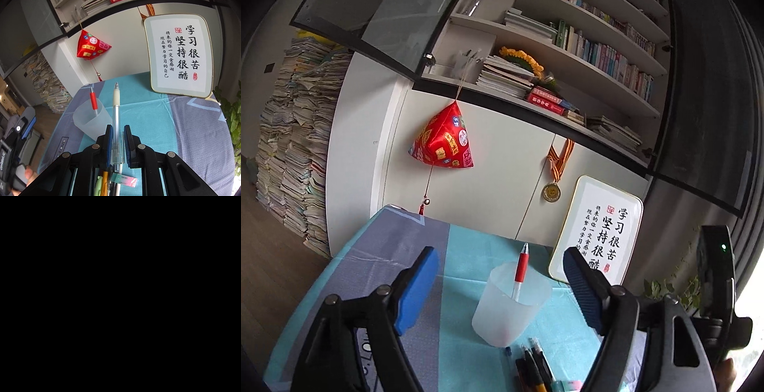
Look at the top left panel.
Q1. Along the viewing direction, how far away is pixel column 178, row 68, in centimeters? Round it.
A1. About 23 centimeters.

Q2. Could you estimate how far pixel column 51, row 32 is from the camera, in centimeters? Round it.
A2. About 42 centimeters.

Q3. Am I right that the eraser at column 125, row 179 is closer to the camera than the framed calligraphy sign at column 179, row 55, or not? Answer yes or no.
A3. Yes.

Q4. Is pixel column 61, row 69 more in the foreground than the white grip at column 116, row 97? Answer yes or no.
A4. No.

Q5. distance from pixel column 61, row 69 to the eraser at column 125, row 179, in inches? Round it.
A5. About 32 inches.

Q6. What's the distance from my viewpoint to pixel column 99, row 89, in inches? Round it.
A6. About 17 inches.

